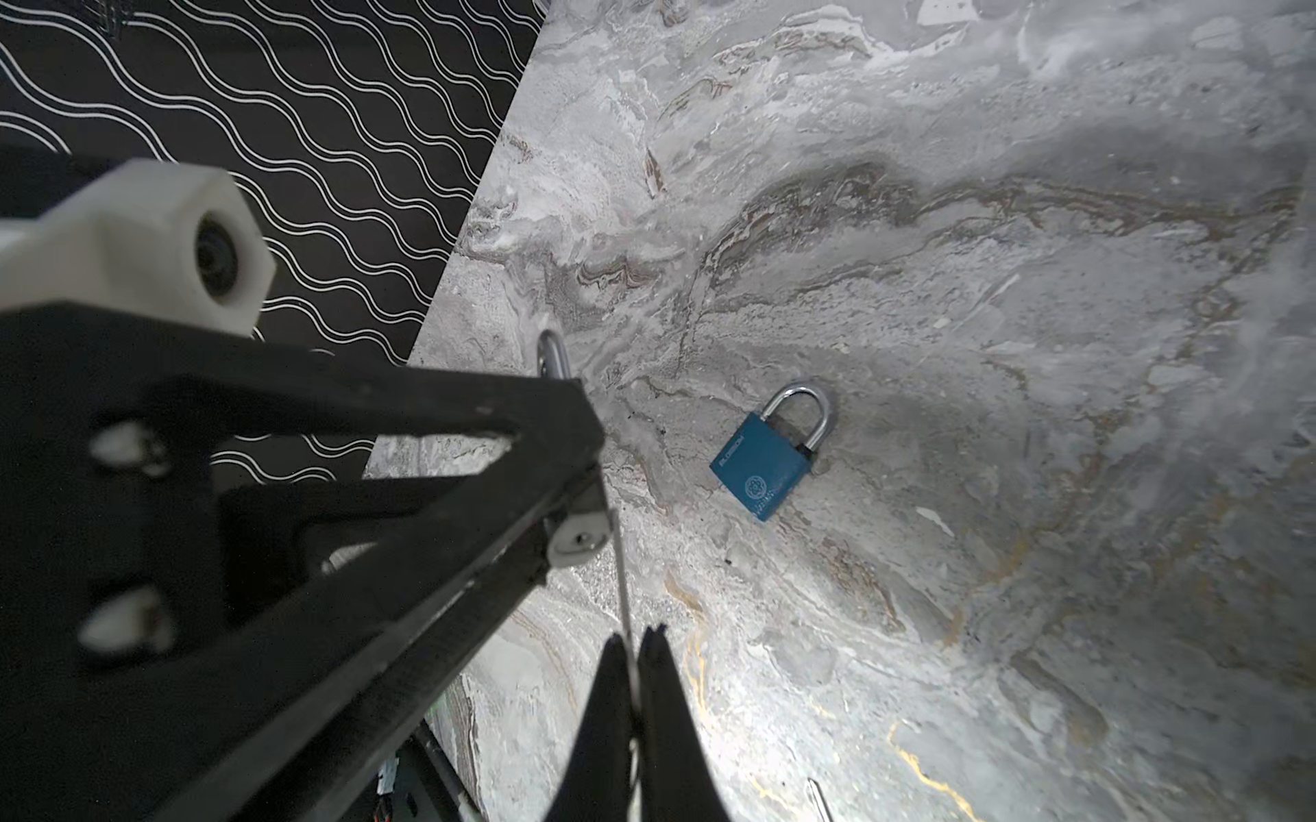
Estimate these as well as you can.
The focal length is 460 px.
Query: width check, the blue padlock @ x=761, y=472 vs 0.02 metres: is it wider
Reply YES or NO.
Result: YES
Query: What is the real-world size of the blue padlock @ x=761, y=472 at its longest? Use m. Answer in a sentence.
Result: Based on the photo, the length of the blue padlock @ x=761, y=472 is estimated at 0.063 metres.
